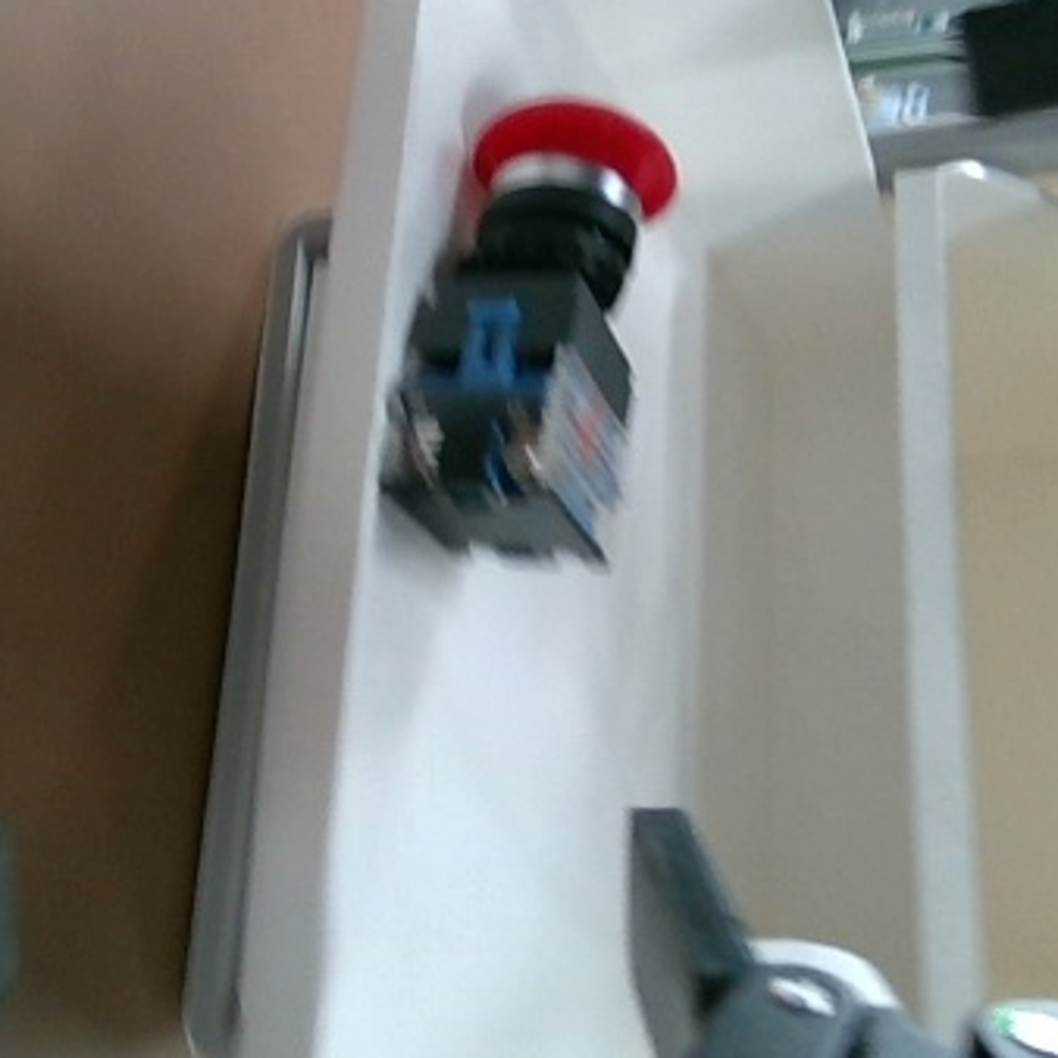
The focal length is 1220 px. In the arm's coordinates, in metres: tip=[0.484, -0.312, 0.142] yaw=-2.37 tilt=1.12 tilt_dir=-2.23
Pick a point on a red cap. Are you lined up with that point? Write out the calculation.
Red cap: at (596, 133)
Where the gripper would land if lowered straight down: (324, 854)
Error right in the picture ≈ 0.080 m
Error up in the picture ≈ 0.114 m
Picture right, in the arm's axes = (cos(yaw), sin(yaw)) = (cos(-2.37), sin(-2.37)) = (-0.717, -0.697)
Picture up, in the arm's axes = (-sin(yaw), cos(yaw)) = (0.697, -0.717)
Move = error right × picture right + error up × picture up = 0.080 × (-0.717, -0.697) + 0.114 × (0.697, -0.717) = (0.022, -0.137) m
New position = tip + move = (0.484, -0.312) + (0.022, -0.137) = (0.506, -0.449) m
Length of the move = √(0.022² + (-0.137)²) = 0.139 m
Lined up (within 0.02 m)? 0.139 ≥ 0.02, so no
